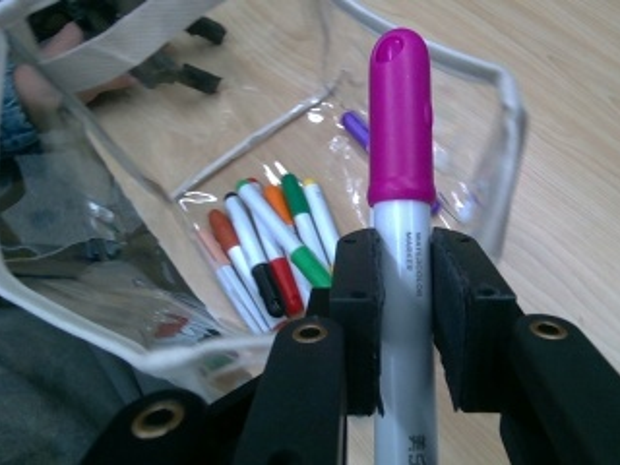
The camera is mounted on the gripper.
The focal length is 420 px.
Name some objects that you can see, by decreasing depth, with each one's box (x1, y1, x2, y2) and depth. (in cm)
- purple marker: [341, 110, 370, 153], 40.1 cm
- red marker: [250, 172, 310, 302], 37.5 cm
- orange marker: [264, 184, 294, 227], 37.3 cm
- green marker: [281, 174, 331, 267], 36.9 cm
- yellow marker: [302, 178, 339, 267], 35.8 cm
- black marker: [225, 192, 285, 318], 35.8 cm
- green marker: [236, 180, 331, 289], 33.7 cm
- red marker: [250, 178, 304, 318], 33.5 cm
- purple marker: [368, 29, 438, 465], 12.9 cm

